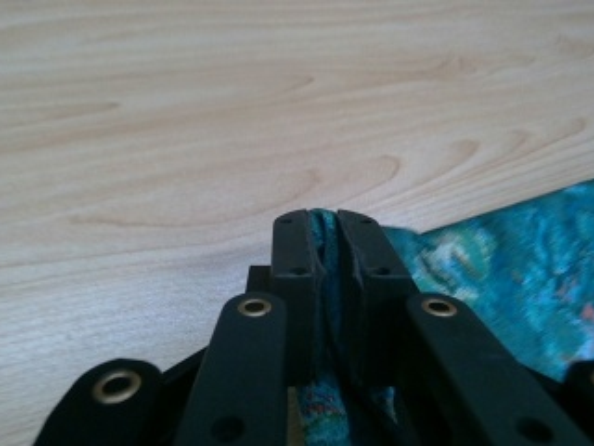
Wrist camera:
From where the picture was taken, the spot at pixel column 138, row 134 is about 17 cm away.
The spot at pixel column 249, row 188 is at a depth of 17 cm.
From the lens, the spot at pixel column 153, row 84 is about 19 cm away.
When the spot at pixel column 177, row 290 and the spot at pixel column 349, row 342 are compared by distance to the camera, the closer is the spot at pixel column 349, row 342.
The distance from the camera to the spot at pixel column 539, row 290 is 14 cm.
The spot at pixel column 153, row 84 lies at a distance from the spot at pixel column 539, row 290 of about 18 cm.
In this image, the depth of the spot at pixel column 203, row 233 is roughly 15 cm.
